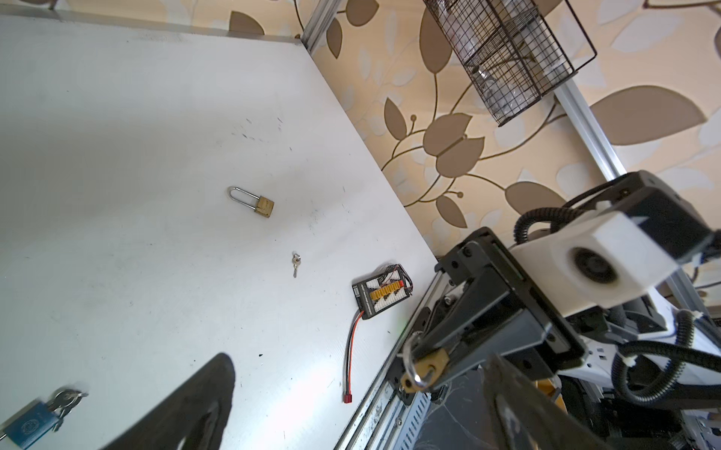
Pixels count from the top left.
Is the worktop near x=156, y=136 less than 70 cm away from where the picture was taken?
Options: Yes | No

Yes

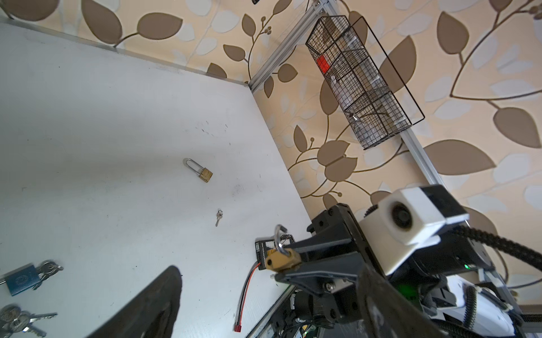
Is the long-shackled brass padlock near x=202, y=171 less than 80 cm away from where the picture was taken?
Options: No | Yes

Yes

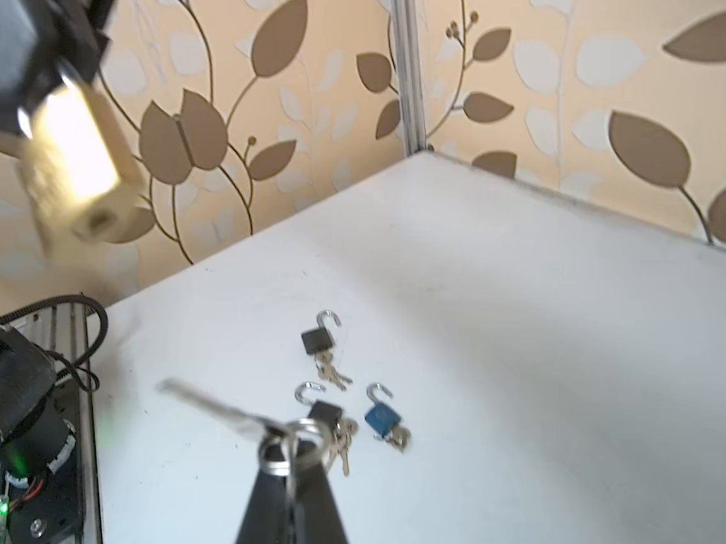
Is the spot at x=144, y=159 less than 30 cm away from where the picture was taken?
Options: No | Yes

No

